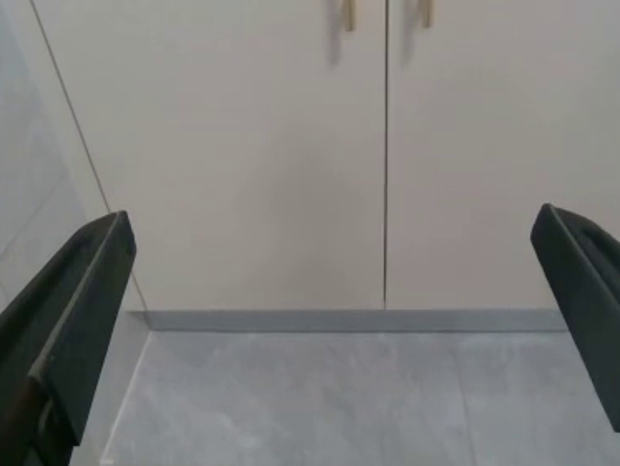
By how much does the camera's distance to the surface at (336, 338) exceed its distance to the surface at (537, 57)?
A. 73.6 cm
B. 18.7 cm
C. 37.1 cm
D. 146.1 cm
C
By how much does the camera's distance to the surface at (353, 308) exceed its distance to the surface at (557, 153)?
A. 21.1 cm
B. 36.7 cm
A
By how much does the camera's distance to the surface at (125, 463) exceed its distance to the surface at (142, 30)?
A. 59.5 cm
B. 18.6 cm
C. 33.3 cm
B
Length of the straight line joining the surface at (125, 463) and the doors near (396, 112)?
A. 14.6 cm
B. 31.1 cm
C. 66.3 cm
C
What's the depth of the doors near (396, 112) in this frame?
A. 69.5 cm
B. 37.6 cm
A
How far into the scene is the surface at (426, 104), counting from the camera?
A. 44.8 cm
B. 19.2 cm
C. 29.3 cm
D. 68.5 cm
D
